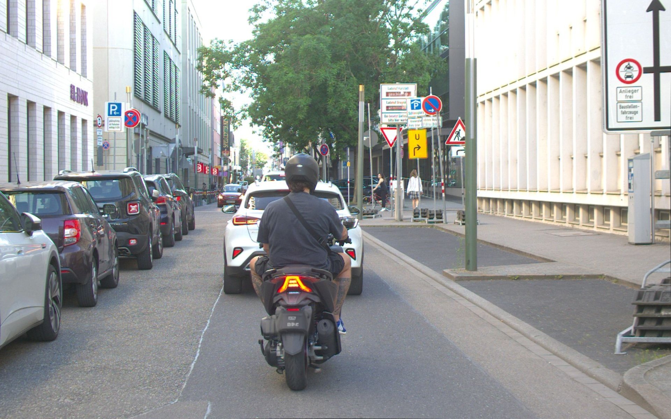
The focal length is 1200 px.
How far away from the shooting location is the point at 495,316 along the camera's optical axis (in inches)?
538

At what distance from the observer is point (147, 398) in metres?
8.41

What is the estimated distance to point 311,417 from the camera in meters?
7.81

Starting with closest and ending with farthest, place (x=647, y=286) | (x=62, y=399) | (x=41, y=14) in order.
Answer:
(x=62, y=399) → (x=647, y=286) → (x=41, y=14)

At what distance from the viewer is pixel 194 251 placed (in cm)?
2417

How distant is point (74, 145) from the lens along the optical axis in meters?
38.4

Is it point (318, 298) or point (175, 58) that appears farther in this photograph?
point (175, 58)

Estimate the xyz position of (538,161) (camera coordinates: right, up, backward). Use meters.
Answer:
(5.78, 1.24, -33.75)

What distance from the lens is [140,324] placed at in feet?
41.0

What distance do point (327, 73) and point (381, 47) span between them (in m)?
10.2

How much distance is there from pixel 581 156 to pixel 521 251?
7.27 m

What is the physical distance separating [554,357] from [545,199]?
2268 cm

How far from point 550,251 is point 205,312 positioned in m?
10.0

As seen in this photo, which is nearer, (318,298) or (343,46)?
(318,298)

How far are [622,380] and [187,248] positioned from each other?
684 inches

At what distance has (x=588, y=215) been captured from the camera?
2971cm

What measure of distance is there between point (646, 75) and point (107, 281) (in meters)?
6.92

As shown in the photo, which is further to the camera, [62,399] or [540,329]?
[540,329]

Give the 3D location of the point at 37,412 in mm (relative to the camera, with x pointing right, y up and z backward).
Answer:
(-1958, -1367, -7925)

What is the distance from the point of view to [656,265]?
18327mm

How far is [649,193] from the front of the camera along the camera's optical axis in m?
21.9

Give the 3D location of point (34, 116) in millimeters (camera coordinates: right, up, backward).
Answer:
(-7912, 2337, -31720)

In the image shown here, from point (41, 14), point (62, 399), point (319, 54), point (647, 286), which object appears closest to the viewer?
point (62, 399)
